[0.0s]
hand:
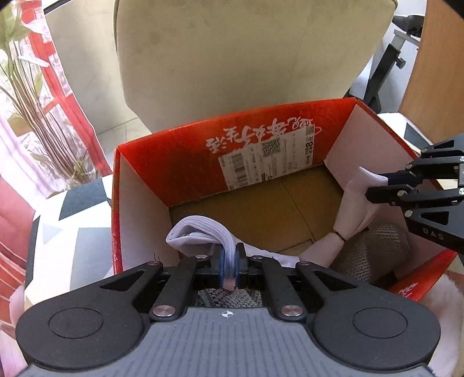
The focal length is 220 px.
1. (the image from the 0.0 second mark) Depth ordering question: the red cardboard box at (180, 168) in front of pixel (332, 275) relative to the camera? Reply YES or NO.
NO
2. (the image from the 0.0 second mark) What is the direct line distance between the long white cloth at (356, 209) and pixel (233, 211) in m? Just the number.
0.155
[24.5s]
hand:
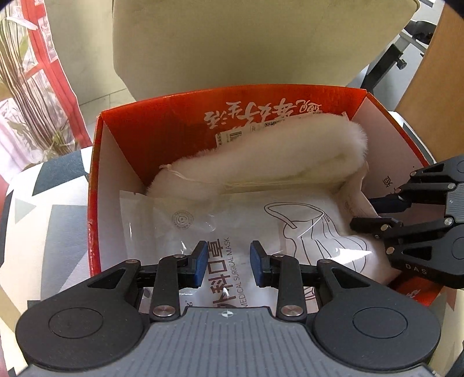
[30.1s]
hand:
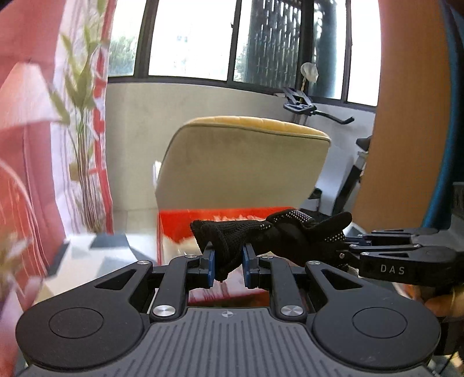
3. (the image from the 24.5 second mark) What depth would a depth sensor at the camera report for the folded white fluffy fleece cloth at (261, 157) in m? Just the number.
0.180
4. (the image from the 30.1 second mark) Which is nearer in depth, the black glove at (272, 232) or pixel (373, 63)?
black glove at (272, 232)
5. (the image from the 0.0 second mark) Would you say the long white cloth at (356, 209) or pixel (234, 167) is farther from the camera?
pixel (234, 167)
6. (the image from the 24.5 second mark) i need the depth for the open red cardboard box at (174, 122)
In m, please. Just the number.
0.184
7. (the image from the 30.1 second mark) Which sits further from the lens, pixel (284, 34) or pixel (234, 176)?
pixel (284, 34)
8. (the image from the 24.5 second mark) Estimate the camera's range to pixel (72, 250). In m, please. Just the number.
0.212
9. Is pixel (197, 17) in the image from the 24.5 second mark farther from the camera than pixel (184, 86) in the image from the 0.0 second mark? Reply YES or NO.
NO
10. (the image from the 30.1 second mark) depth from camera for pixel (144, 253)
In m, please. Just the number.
0.478
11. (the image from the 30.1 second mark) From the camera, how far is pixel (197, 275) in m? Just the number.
0.095
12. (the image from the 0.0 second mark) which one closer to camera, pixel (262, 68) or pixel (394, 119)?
pixel (262, 68)
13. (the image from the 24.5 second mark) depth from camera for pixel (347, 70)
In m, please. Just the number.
0.285
